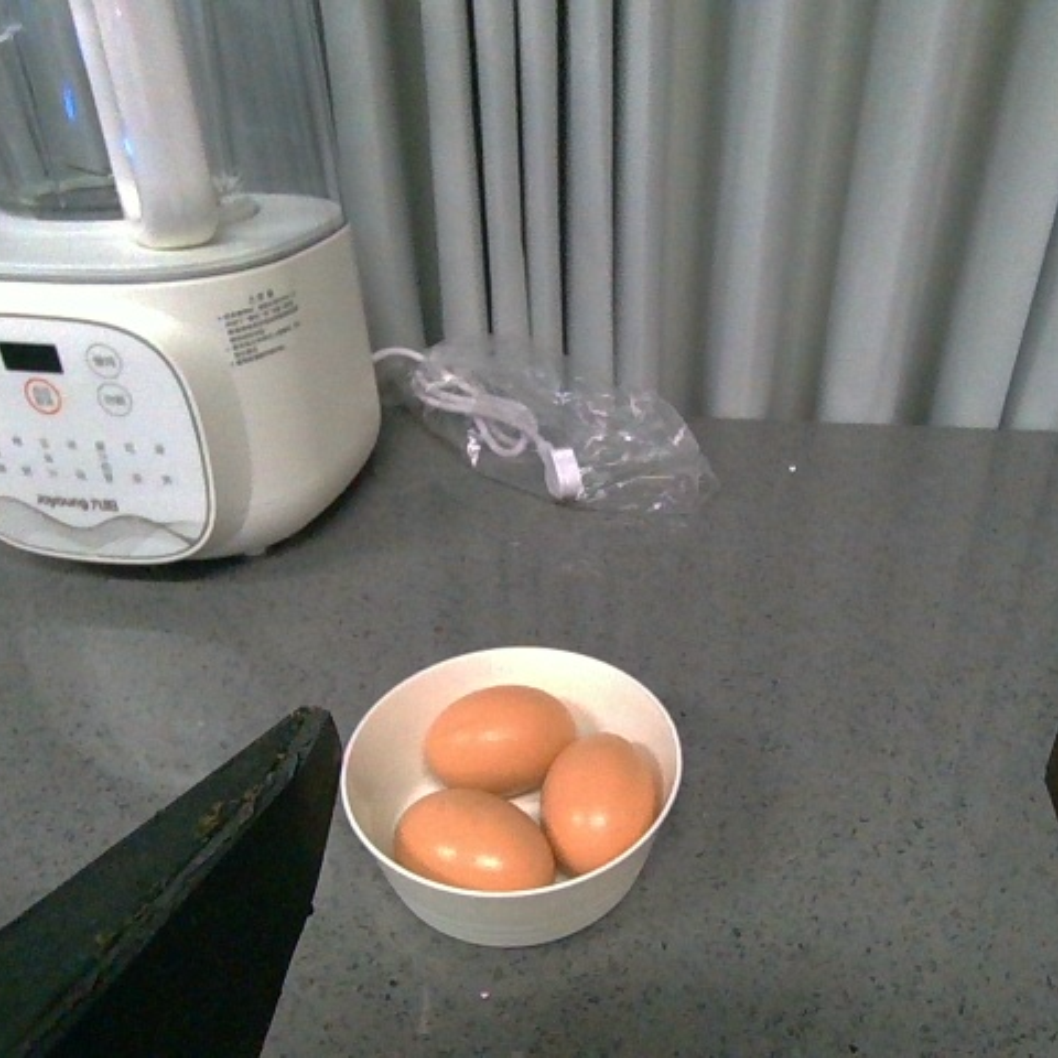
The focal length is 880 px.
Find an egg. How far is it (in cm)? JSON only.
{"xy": [497, 739], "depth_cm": 32.9}
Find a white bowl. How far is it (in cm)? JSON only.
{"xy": [389, 776], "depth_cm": 32.9}
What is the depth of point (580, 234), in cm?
62.8
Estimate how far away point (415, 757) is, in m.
0.341
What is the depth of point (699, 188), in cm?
63.9
